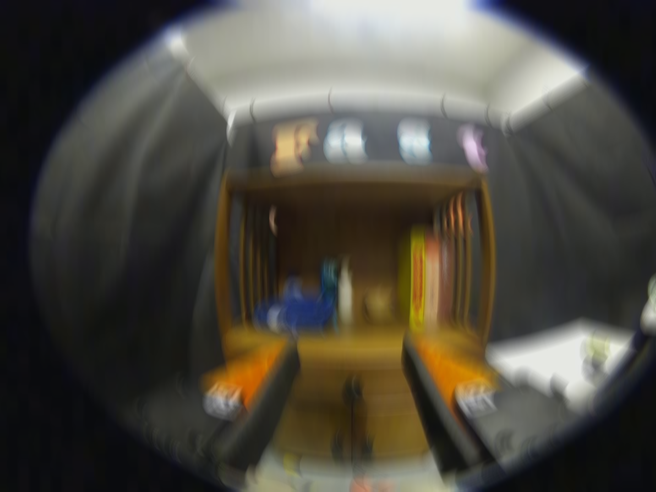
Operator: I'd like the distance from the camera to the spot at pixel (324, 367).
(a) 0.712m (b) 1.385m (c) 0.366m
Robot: c
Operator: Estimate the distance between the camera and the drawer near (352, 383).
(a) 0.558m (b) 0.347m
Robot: b
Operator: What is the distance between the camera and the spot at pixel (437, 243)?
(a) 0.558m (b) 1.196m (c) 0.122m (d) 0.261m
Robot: a
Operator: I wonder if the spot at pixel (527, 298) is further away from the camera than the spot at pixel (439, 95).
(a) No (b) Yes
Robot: a
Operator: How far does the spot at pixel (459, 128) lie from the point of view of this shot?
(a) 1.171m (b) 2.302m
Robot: a
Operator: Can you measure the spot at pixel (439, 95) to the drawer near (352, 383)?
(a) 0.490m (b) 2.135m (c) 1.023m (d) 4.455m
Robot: b
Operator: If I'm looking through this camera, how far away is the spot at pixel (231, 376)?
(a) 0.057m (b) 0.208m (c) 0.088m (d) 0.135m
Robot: c
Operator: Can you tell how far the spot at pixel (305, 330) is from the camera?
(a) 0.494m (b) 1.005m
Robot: a
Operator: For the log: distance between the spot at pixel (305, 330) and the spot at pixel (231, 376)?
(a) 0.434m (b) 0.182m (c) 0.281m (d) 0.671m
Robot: a
